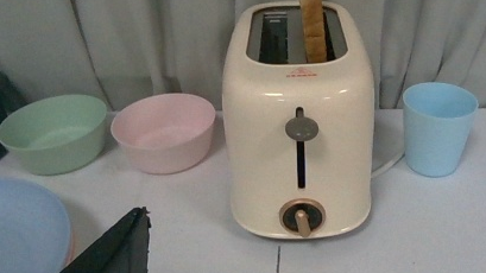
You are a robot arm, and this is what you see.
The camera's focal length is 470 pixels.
Q1. Tell me which way the blue cup should move sideways to be centred in the frame.
A1. left

Q2. Is the blue cup over 3.7 centimetres across?
A2. yep

